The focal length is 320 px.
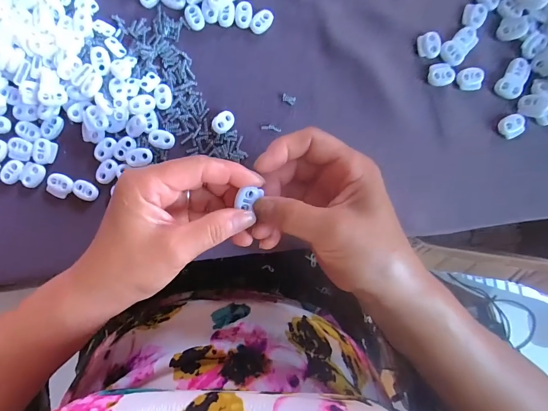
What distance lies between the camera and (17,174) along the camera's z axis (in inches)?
10.18

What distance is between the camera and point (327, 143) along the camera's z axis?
0.22 meters

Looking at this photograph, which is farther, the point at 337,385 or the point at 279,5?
the point at 279,5

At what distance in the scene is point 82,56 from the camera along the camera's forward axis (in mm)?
261

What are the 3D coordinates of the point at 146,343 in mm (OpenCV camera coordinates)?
(-107, 115, 256)

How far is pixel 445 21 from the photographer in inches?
12.07

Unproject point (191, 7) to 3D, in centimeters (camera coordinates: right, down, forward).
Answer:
(-7.5, -17.7, 27.9)

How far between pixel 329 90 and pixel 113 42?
19.8 centimetres

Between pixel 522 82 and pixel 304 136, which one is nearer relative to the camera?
pixel 304 136

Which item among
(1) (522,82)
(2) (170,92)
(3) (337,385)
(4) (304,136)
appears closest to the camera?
(4) (304,136)

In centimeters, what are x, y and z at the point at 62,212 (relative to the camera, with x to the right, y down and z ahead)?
(-18.9, 0.7, 26.8)

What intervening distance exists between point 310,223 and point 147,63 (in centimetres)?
20.7

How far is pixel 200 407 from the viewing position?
0.16 metres

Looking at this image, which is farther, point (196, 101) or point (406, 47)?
point (406, 47)

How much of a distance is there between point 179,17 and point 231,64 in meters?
0.06

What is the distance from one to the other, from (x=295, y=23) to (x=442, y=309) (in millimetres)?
257

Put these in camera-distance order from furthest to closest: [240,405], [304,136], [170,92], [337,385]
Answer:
1. [170,92]
2. [337,385]
3. [304,136]
4. [240,405]

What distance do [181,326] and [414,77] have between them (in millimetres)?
305

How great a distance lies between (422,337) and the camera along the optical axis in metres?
0.23

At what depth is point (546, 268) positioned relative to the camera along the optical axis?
0.68 m

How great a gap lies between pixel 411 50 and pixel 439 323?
23.6 centimetres

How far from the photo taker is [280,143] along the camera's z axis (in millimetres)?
215

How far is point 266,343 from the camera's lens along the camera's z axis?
24.4cm
